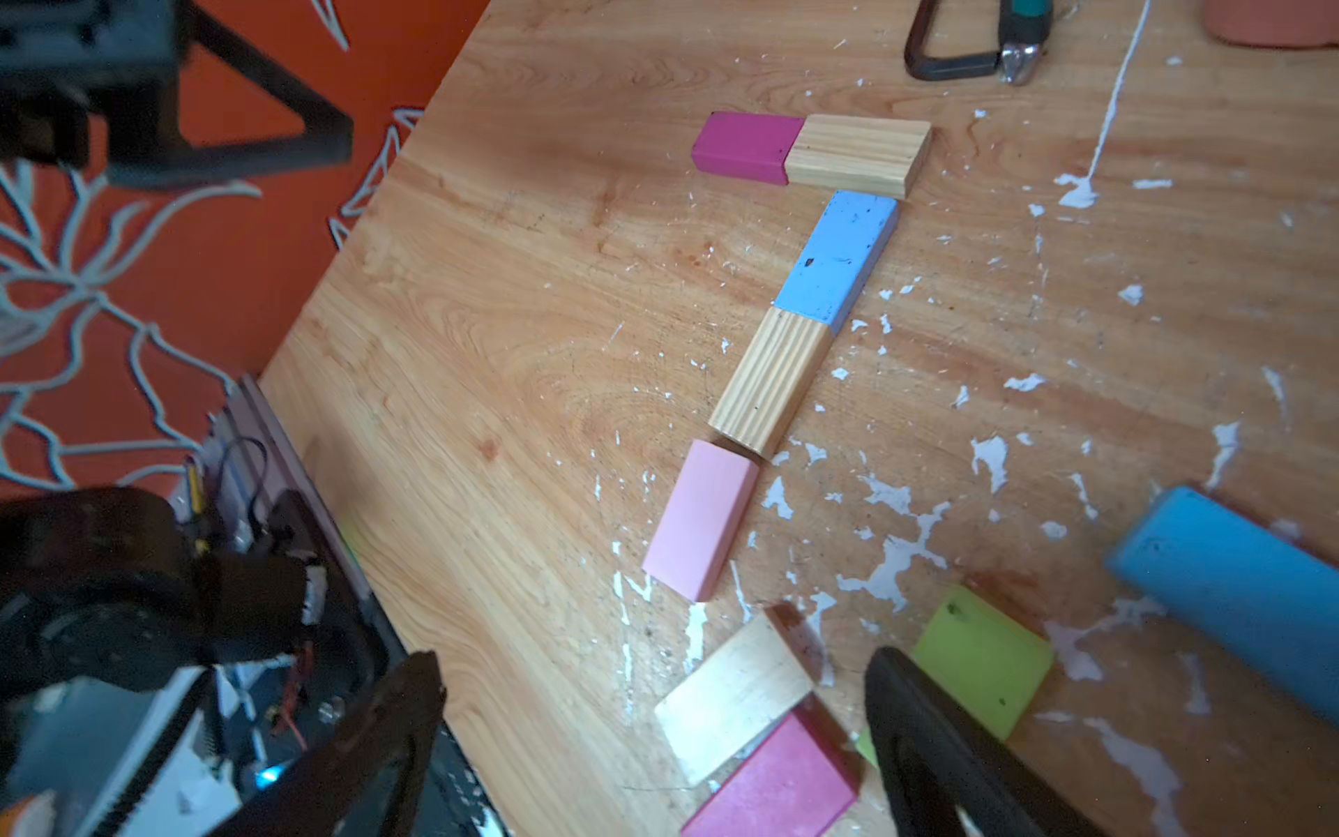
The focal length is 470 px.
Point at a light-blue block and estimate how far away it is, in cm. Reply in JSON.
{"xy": [858, 222], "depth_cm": 21.2}
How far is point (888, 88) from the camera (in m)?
0.24
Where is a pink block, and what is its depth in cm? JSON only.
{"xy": [713, 489], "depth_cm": 20.4}
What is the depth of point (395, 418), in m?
0.36
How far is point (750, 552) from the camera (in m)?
0.20
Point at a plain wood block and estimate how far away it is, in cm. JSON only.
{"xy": [750, 681], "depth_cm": 17.5}
